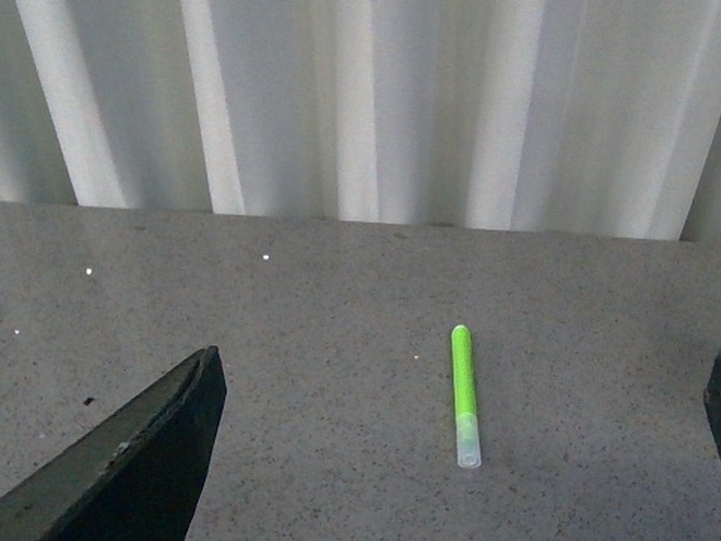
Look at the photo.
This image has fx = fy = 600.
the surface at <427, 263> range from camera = 60.4 centimeters
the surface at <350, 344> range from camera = 50.5 centimeters
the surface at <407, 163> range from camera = 63.5 centimeters
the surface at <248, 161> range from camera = 64.5 centimeters
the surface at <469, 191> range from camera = 66.4 centimeters
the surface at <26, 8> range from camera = 56.8 centimeters
